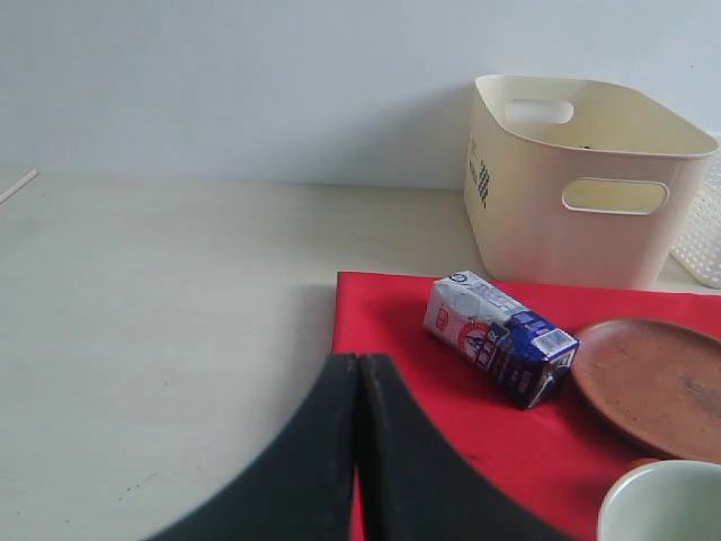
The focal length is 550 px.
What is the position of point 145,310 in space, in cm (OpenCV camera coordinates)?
(-17.9, 5.5, 46.9)

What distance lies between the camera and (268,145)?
0.676 meters

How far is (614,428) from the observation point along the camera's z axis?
13.58 inches

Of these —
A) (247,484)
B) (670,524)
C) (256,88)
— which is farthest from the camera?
(256,88)

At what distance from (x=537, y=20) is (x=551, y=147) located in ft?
0.783

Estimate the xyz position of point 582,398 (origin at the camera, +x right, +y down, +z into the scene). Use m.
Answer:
(0.146, 0.100, 0.364)

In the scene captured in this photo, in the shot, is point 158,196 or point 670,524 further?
point 158,196

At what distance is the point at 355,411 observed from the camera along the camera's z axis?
0.094 m

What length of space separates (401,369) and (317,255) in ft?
0.640

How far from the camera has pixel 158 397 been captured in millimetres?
387

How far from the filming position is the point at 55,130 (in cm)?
66.6

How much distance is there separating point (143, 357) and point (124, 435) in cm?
7.3

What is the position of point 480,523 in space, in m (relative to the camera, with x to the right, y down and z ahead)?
(0.013, 0.030, 0.061)

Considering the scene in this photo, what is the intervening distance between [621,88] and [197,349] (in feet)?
1.716

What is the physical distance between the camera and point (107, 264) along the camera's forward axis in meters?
0.526

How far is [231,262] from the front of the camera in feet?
1.777

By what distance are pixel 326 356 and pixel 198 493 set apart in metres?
0.138

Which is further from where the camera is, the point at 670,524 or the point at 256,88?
the point at 256,88

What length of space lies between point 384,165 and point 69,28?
0.379 m

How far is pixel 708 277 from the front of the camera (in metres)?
0.551

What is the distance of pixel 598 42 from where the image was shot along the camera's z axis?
61.0 cm

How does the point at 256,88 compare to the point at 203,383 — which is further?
the point at 256,88

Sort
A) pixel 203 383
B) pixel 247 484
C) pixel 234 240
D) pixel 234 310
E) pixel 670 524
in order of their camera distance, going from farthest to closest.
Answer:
pixel 234 240 > pixel 234 310 > pixel 203 383 > pixel 670 524 > pixel 247 484
